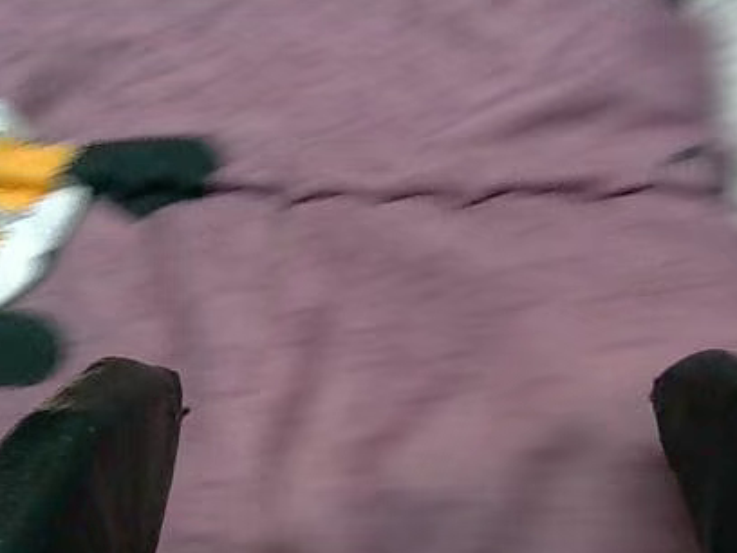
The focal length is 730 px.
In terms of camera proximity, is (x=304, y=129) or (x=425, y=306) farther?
(x=304, y=129)

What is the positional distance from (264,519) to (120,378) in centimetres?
6.5

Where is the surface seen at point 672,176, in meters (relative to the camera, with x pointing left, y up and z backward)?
(-0.082, 0.027, -0.198)

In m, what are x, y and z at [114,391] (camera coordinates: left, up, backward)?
(0.028, -0.013, -0.080)

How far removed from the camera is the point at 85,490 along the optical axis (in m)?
0.066

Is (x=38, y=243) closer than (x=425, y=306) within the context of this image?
No

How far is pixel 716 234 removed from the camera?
0.604ft

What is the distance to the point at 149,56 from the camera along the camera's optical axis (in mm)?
265

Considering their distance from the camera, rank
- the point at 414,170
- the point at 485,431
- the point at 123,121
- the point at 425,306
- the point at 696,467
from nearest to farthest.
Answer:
the point at 696,467
the point at 485,431
the point at 425,306
the point at 414,170
the point at 123,121

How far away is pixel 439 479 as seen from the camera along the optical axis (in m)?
0.140

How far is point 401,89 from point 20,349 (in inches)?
5.21

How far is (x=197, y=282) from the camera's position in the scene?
0.180m

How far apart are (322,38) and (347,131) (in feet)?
0.186

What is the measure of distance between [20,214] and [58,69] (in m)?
0.072

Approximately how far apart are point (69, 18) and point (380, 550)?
239 millimetres

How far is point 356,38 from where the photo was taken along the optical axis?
0.256 m

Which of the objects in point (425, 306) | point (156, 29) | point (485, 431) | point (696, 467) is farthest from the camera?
point (156, 29)

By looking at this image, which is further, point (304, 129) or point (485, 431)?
point (304, 129)

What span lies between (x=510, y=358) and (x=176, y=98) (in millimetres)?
151

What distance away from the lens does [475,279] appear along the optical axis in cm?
17.5

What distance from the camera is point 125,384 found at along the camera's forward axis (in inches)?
3.26

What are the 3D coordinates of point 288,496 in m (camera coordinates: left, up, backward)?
(0.016, -0.043, -0.141)

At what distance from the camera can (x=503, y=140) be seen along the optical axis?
0.667 ft
